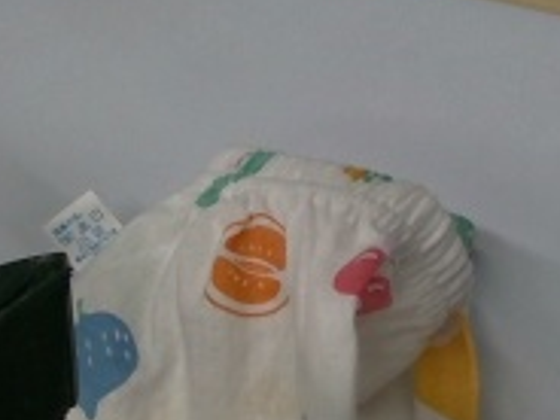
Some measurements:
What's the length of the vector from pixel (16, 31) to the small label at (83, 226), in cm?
Approximately 18.3 cm.
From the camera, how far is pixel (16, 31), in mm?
Looks like 380 mm.
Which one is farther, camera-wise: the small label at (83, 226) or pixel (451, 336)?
The small label at (83, 226), I'd say.
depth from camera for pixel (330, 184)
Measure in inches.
6.5 in, roughly.
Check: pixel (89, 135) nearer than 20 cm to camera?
no
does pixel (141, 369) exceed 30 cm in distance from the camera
no
